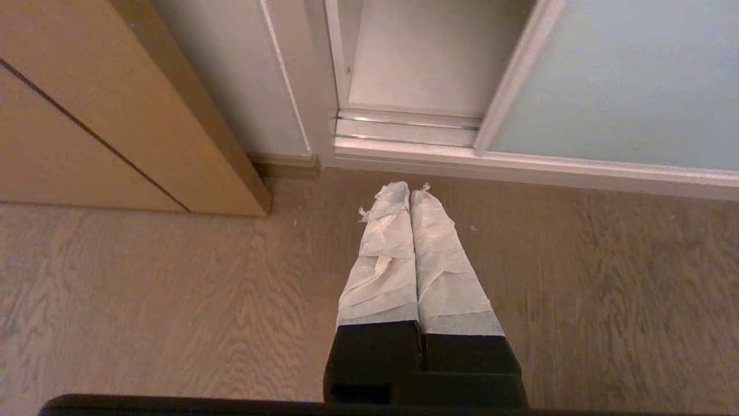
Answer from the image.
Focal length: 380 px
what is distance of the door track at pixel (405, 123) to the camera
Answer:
In this image, the depth of the door track at pixel (405, 123) is roughly 0.776 m.
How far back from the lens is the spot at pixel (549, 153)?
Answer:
From the lens, the spot at pixel (549, 153) is about 0.740 m away.
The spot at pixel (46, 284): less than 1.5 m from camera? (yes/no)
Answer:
yes
